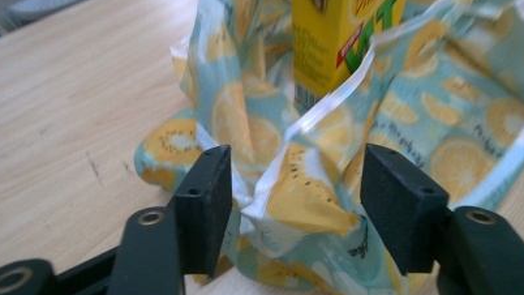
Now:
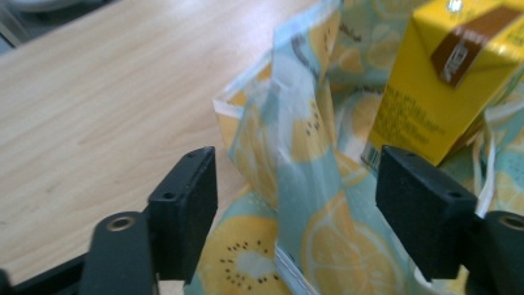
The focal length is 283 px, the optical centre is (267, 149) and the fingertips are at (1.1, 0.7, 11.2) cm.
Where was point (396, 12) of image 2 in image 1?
out of view
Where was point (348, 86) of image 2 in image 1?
[286, 45]
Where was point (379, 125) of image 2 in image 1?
[296, 61]
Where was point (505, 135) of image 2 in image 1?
[392, 61]
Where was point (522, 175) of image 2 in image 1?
[404, 93]
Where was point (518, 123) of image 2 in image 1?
[401, 51]
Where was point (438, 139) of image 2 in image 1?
[328, 58]
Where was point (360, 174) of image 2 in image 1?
[275, 91]
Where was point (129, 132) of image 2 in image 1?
[110, 88]
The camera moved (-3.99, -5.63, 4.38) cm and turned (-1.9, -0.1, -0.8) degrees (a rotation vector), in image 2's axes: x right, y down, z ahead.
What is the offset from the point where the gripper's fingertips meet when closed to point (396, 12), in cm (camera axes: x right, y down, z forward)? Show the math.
In image 1: out of view, so can't triangulate
Depth ≈ 18.4 cm
Right of the camera = (x - centre x) · depth / focal length = (396 - 267) · 18.4 / 283 = 8.4 cm
Down from the camera = (y - centre y) · depth / focal length = (12 - 149) · 18.4 / 283 = -8.9 cm
From the fingertips = (right, down, depth) - fingertips = (8.4, -8.9, 18.4) - (1.1, 0.7, 11.2) = (7.3, -9.6, 7.2) cm
Between the fingers? no
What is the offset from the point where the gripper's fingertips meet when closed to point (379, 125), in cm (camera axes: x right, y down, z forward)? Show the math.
In image 1: (296, 61)
Lens distortion: small
Corrected for the turn = (296, 61) rotated by (1.9, 0.1, 0.8) degrees = (298, 51)
Disparity in x = 298 - 379 = -81 px
Pixels from centre = 298 - 267 = 31 px
Depth = (focal length · move right - pixels from centre · move ahead) / disparity = (283 · (-3.99) - 31 · 4.38) / (-81) = (-1129.17 - 135.78) / (-81) = -1264.95 / (-81) = 15.6 cm
Right of the camera = (x - centre x) · depth / focal length = (379 - 267) · 15.6 / 283 = 6.2 cm
Down from the camera = (y - centre y) · depth / focal length = (125 - 149) · 15.6 / 283 = -1.3 cm
From the fingertips = (right, down, depth) - fingertips = (6.2, -1.3, 15.6) - (1.1, 0.7, 11.2) = (5.1, -2.0, 4.4) cm
Between the fingers? no
